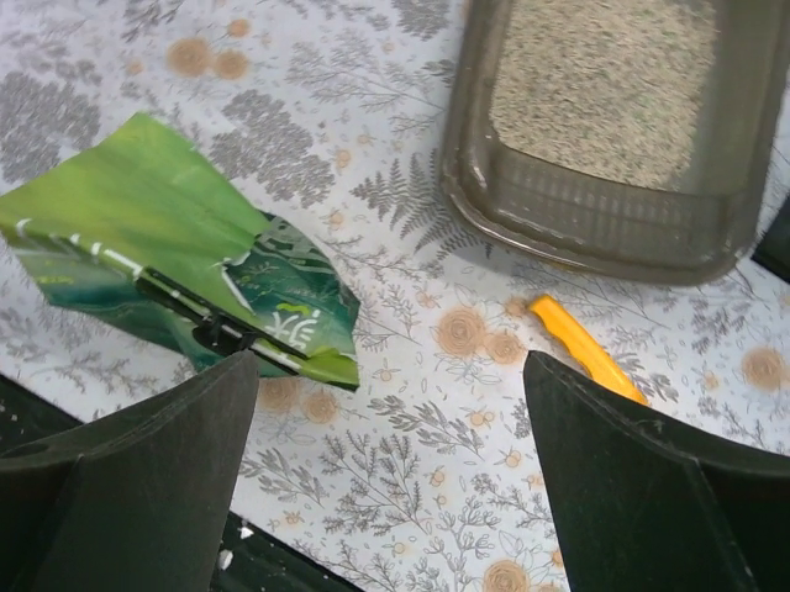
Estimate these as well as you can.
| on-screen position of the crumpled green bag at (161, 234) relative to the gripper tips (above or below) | above |
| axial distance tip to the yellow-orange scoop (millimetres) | 150 |
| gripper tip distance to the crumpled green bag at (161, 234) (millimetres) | 201 |
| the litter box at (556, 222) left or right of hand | right |
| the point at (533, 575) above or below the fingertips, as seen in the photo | below |
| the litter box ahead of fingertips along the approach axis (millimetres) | 201 |
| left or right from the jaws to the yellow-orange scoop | right |
